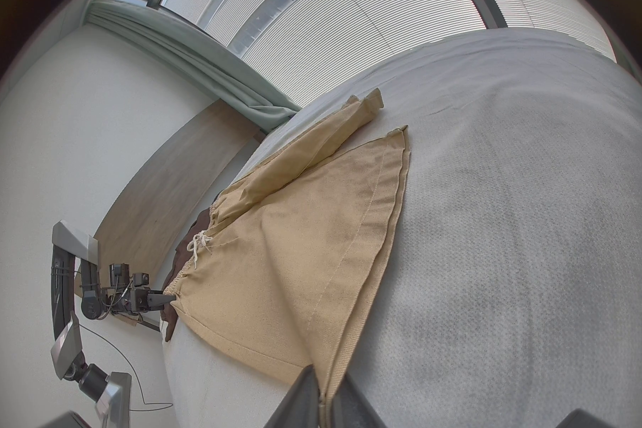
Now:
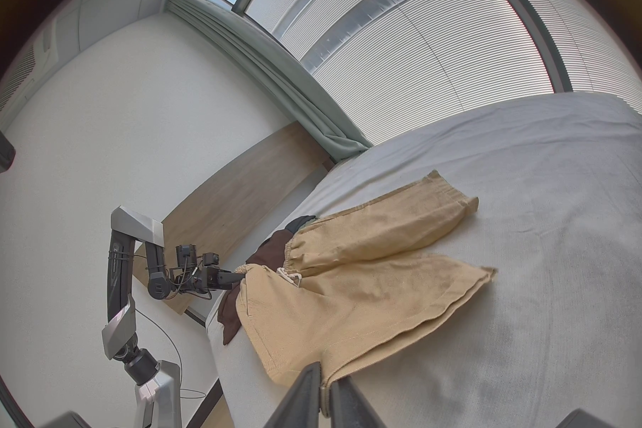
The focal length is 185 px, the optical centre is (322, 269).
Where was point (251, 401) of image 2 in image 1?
[182, 392]
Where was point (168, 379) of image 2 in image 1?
[118, 389]
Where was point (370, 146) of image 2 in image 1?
[298, 109]
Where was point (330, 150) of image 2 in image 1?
[258, 120]
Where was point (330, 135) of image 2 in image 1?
[256, 106]
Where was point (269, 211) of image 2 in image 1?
[202, 196]
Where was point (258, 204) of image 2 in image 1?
[189, 191]
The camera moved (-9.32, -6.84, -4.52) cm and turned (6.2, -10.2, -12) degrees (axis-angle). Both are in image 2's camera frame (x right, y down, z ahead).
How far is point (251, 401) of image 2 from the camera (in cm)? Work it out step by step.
Match in image 1: (182, 392)
Lens distortion: too large to triangulate
Depth by eye: about 28.3 cm
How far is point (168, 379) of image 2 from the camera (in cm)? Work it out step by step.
Match in image 1: (118, 389)
Lens distortion: too large to triangulate
Depth by eye: about 32.6 cm
